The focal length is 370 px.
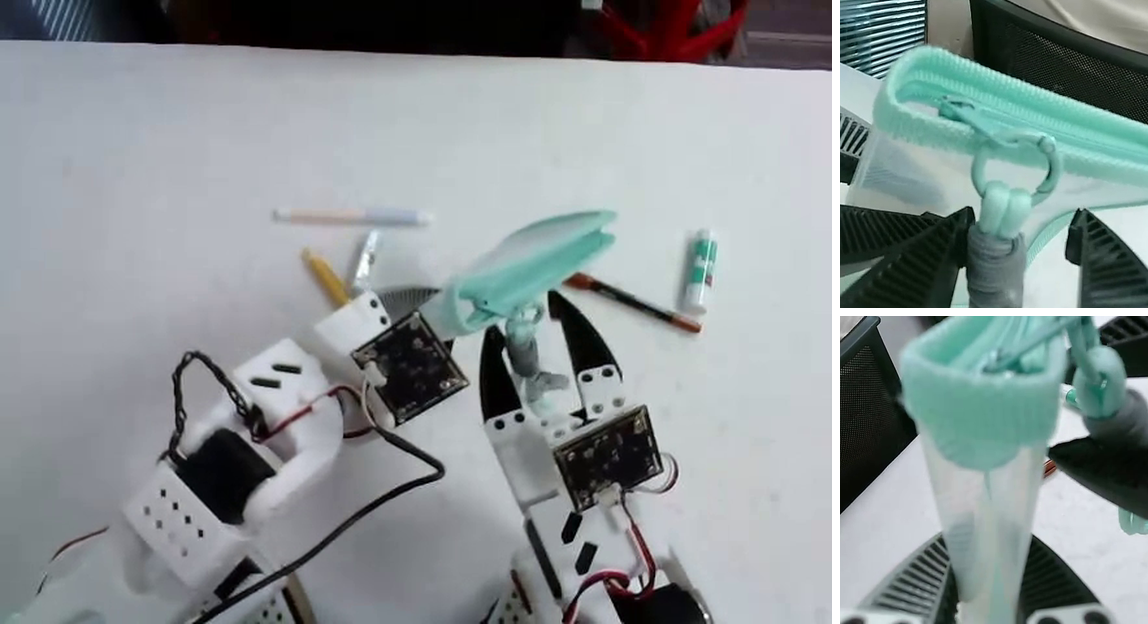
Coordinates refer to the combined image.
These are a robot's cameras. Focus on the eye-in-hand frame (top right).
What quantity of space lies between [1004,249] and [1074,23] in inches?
22.33

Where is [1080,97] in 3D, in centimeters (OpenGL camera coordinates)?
(15.4, 10.0, -65.9)

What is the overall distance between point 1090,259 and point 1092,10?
598 millimetres

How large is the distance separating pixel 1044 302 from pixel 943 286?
0.848 feet

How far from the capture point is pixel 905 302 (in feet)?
0.289

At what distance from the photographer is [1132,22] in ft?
1.962

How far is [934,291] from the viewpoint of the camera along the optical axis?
0.312 feet

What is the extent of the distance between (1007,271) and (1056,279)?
0.258 m

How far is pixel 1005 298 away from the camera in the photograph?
12.5 centimetres

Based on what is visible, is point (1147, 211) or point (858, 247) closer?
point (858, 247)

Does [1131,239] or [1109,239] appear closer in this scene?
[1109,239]

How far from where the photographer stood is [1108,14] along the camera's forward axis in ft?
2.002

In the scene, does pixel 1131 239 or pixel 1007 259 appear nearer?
pixel 1007 259

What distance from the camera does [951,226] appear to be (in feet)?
0.397

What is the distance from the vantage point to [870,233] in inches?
5.71

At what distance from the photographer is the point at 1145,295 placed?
8.5cm

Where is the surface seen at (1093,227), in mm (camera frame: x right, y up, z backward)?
(32, -24, -118)
